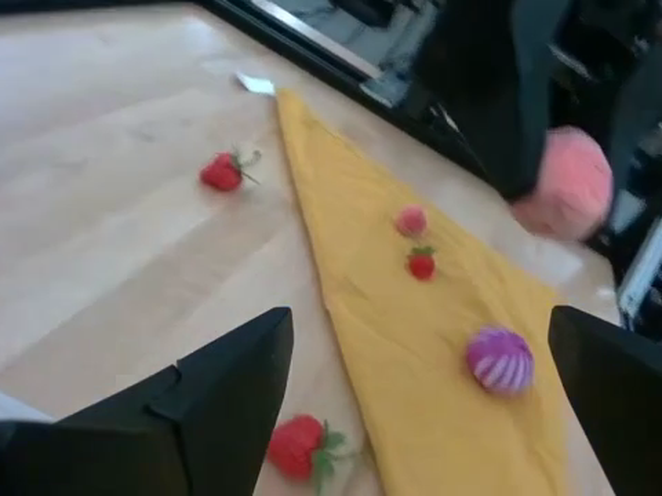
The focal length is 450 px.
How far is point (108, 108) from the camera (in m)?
0.404
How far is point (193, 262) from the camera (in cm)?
32.4
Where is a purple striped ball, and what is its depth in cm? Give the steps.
Pixel: (498, 353)
Edge pixels: (466, 360), (533, 360)
Size in the image = 533 - 466 = 67 px
Physical size ≈ 5.1 cm
Depth = focal length × physical size / size in the image = 450 × 5.1 / 67 = 34.3 cm
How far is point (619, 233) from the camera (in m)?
0.637
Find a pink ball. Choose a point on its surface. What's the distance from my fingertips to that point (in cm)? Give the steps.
Where the fingertips would meet: pixel (425, 329), depth ≈ 11.0 cm
Pink ball: pixel (563, 212), depth ≈ 12.2 cm
Ahead = object depth - fingertip depth = 12.2 - 11.0 = 1.2 cm
Right of the fingertips ≈ 3.9 cm
Down from the fingertips ≈ -3.0 cm
Total distance = √(ahead² + right² + down²) = √(1.2² + 3.9² + (-3.0)²) = 5.1 cm
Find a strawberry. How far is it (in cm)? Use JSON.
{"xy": [422, 263], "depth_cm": 41.7}
